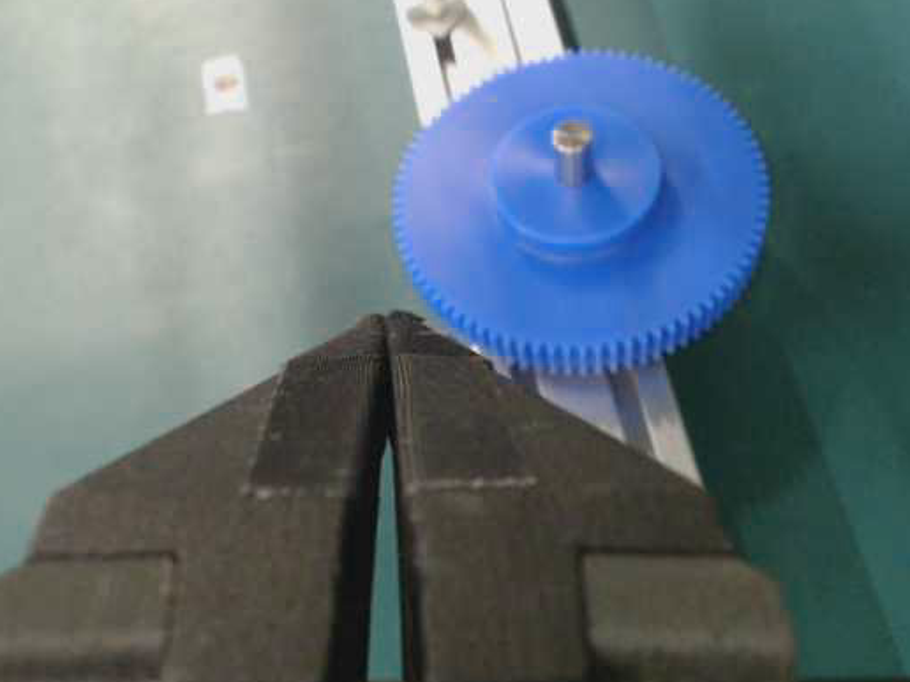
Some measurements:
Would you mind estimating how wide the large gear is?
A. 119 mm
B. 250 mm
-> A
